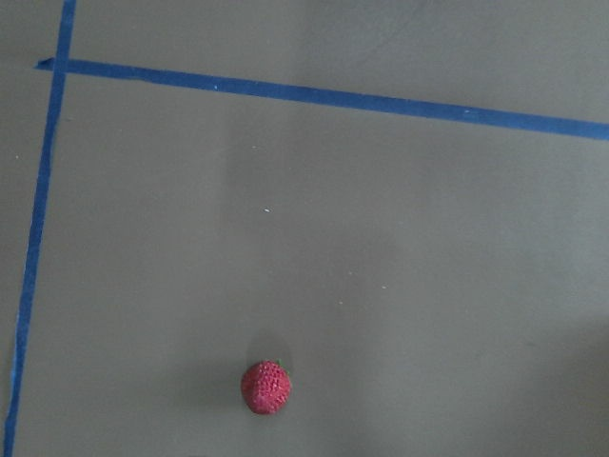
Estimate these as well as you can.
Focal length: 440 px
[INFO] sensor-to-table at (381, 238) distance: 11.3 inches
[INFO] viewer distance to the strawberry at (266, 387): 10.5 inches
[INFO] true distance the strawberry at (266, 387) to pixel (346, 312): 2.7 inches
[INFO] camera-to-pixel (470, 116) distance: 11.0 inches
